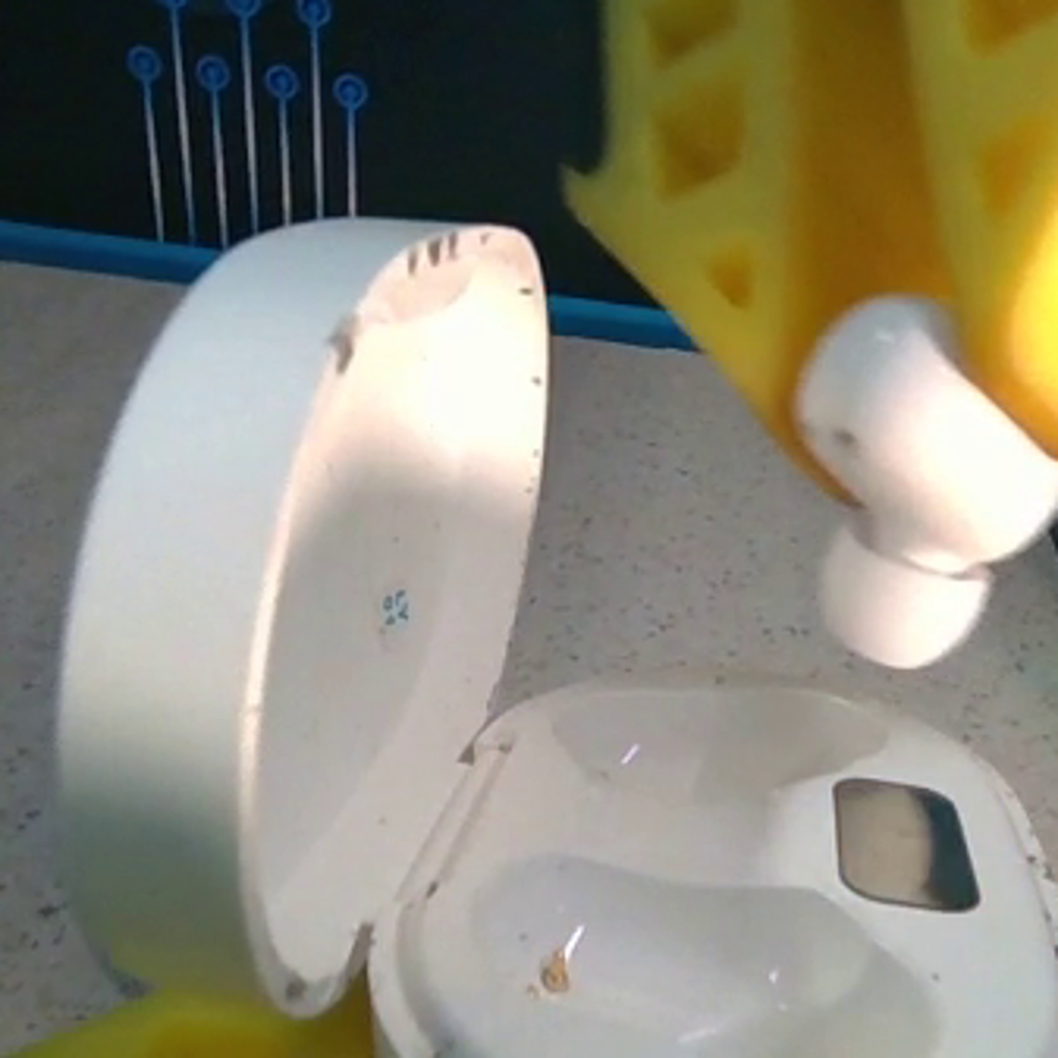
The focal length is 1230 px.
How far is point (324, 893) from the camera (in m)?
0.065
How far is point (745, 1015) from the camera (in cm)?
6.2
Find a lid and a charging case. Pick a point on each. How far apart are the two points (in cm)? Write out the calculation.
Lid: pixel (378, 387), depth ≈ 7.2 cm
Charging case: pixel (711, 952), depth ≈ 6.5 cm
Gap in the image plane ≈ 3.7 cm
Depth gap = 7.2 − 6.5 = 0.7 cm
Total distance = √(gap in the image plane² + depth gap²) = √(3.7² + 0.7²) = 3.8 cm
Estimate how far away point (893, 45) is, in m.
0.107
